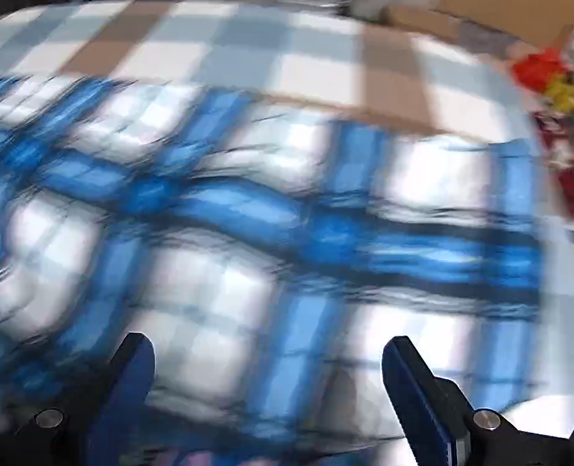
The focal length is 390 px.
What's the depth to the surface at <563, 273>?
Relative to the camera, the surface at <563, 273> sits at a depth of 19.3 centimetres.

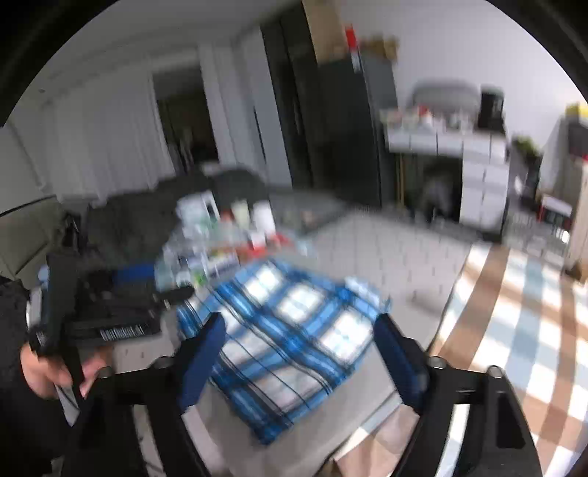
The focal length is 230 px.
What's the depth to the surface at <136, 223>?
Relative to the camera, the surface at <136, 223> sits at a depth of 96.4 centimetres.

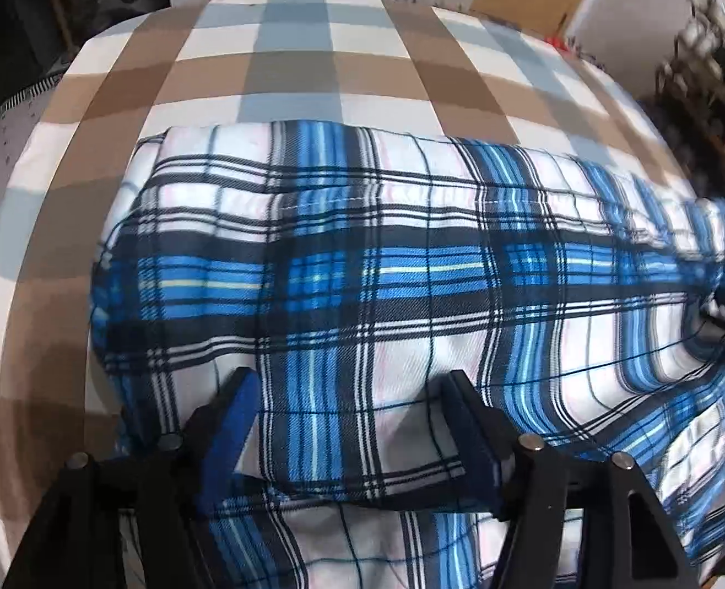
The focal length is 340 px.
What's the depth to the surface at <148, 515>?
Relative to the camera, the surface at <148, 515> sits at a depth of 4.6 centimetres.

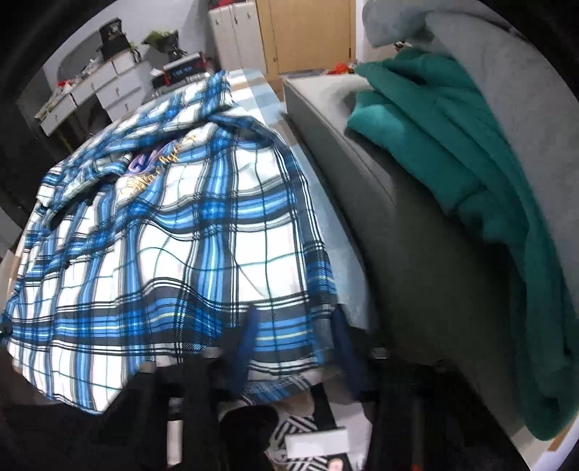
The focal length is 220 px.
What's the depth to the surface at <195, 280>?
Relative to the camera, the surface at <195, 280> sits at a depth of 13.3 centimetres.

